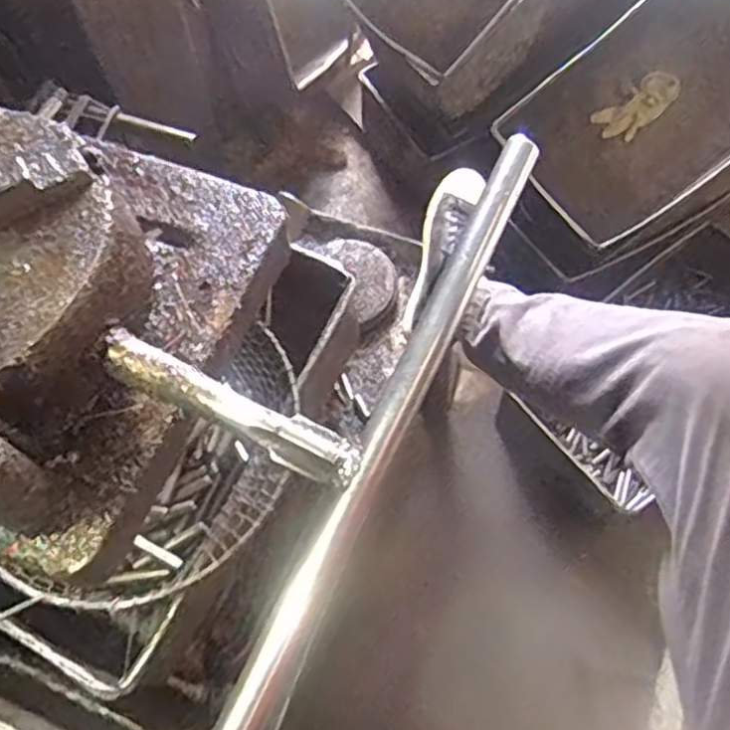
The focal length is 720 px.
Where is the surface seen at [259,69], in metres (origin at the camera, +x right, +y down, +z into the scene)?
(-0.239, -0.672, 1.585)

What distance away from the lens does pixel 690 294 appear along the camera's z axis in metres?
1.490

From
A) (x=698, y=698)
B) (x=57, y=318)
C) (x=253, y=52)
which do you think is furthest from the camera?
(x=253, y=52)

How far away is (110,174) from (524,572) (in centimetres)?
104.6

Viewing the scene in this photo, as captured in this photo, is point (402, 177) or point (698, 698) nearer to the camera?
point (698, 698)

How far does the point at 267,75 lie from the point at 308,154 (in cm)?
21.3

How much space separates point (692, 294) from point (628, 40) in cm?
54.7

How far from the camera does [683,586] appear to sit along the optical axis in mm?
567

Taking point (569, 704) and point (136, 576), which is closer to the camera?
point (136, 576)

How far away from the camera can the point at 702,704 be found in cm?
53.7

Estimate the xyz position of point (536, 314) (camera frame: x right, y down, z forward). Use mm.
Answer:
(196, -59, 811)

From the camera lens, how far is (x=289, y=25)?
6.527 feet

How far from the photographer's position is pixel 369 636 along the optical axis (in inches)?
51.91

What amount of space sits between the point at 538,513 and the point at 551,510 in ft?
0.079

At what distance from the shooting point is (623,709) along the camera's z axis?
1.216m

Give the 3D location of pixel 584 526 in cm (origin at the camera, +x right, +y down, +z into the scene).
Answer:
(39.7, 28.5, 131.6)

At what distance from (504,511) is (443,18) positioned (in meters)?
1.060

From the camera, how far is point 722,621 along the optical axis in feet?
1.760

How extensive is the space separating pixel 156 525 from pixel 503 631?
77.6 centimetres

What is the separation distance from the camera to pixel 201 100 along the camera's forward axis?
4.462 feet

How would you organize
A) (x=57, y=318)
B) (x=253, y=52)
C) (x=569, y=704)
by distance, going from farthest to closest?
(x=253, y=52)
(x=569, y=704)
(x=57, y=318)

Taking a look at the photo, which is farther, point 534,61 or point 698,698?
point 534,61

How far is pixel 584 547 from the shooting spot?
130.5 cm
